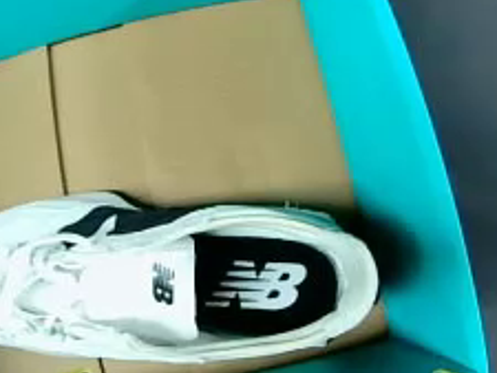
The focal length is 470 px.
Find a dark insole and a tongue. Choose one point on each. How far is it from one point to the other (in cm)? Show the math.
Dark insole: at (261, 285), depth ≈ 27.9 cm
Tongue: at (138, 294), depth ≈ 22.9 cm
Difference in the image plane ≈ 6.3 cm
Depth difference = 27.9 - 22.9 = 5.0 cm
Straight-line distance = √(difference in the image plane² + depth difference²) = √(6.3² + 5.0²) = 8.0 cm
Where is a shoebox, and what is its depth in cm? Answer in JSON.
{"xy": [188, 43], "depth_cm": 34.3}
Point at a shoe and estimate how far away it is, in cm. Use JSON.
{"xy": [93, 274], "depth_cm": 23.2}
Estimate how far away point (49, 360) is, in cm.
31.0
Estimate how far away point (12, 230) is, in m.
0.270
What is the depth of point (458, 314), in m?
0.204
